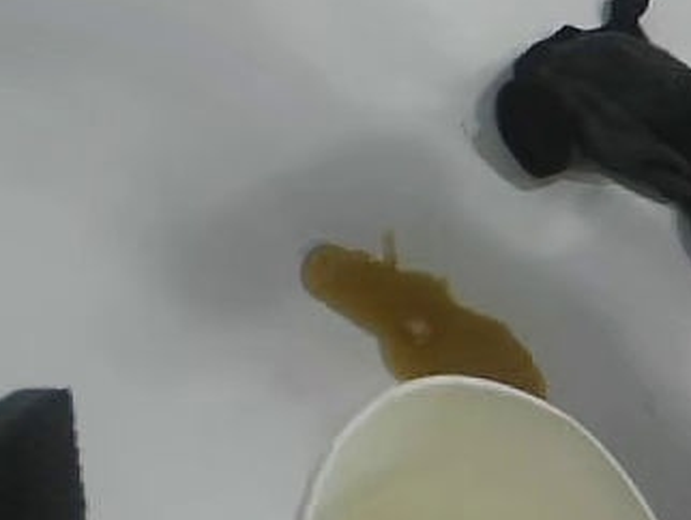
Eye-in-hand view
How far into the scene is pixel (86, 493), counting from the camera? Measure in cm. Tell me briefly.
Along the camera's viewing axis, pixel (86, 493) is 24.7 cm out.
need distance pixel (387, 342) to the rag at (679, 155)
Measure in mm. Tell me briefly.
Between pixel (387, 342) and the rag at (679, 155), the distance is 146 mm.
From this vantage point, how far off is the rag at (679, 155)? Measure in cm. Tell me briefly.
Relative to the camera, the rag at (679, 155) sits at a depth of 38.6 cm.
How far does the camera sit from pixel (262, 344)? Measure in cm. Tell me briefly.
Measured from the camera, pixel (262, 344) is 29.1 cm away.
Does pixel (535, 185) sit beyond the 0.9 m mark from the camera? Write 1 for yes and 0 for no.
0
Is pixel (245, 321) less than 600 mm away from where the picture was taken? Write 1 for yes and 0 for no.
1
